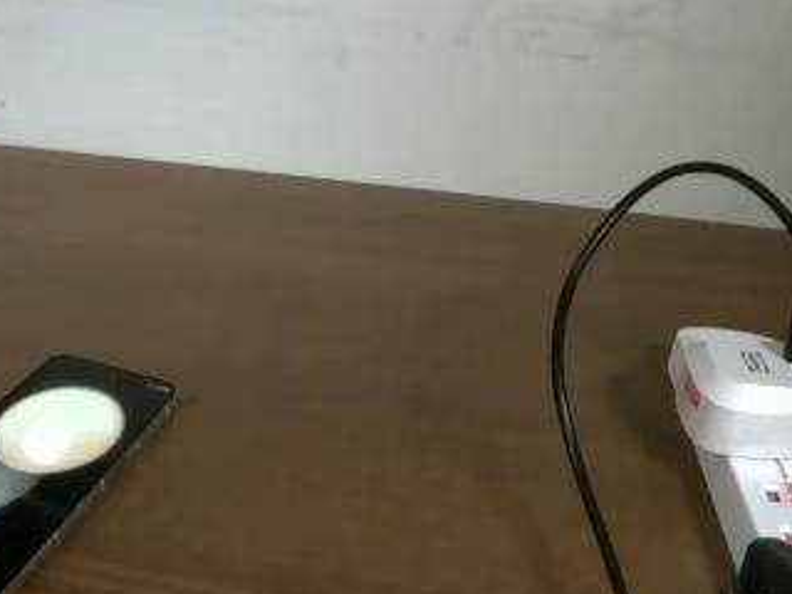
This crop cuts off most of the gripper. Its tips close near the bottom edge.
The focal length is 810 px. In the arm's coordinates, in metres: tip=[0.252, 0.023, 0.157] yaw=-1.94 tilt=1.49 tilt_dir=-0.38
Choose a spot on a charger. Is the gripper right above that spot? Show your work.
Charger: pixel (758, 384)
Spot straight below the gripper: below the image
Offset right in the image: about 0.172 m
Offset up in the image: about 0.202 m
Image right, in the arm's axes = (cos(yaw), sin(yaw)) = (cos(-1.94), sin(-1.94)) = (-0.361, -0.933)
Image up, in the arm's axes = (-sin(yaw), cos(yaw)) = (0.933, -0.361)
Move = offset right * image right + offset up * image up = 0.172 * (-0.361, -0.933) + 0.202 * (0.933, -0.361) = (0.126, -0.233) m
Goal = tip + move = (0.252, 0.023) + (0.126, -0.233) = (0.378, -0.210) m
Distance to move = sqrt(0.126^2 + (-0.233)^2) = 0.265 m
Lined up (within 0.02 m)? 0.265 >= 0.02, so no
